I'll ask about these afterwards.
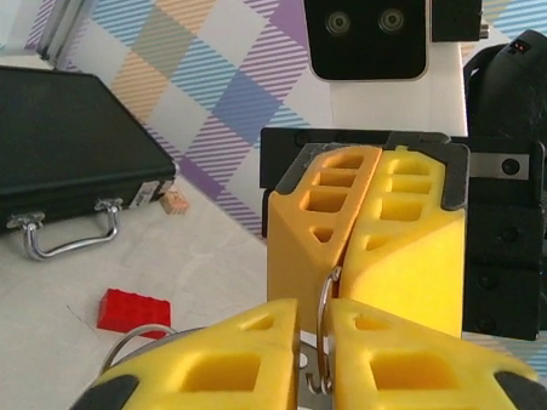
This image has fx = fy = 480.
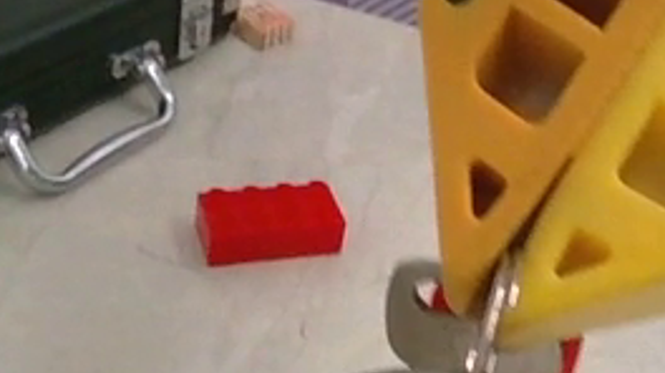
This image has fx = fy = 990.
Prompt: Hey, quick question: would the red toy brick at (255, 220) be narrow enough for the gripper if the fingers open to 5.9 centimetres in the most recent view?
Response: Yes

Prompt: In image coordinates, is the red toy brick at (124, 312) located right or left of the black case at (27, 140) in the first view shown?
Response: Right

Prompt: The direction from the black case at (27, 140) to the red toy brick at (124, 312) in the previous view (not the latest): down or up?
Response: Down

